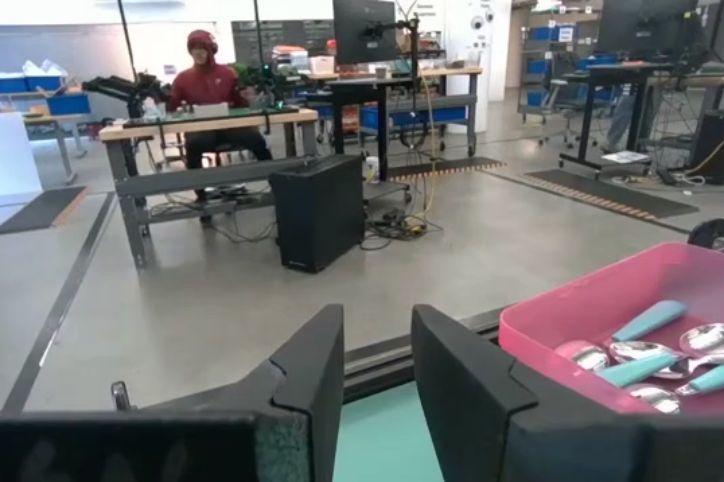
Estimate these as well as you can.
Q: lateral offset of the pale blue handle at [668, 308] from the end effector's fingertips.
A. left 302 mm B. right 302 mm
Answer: B
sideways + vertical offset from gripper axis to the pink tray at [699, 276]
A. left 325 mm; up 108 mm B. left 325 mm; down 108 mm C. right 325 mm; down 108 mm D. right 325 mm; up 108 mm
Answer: C
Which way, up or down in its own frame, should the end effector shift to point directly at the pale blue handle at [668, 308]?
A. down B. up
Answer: A
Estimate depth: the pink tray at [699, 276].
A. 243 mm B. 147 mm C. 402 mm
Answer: C
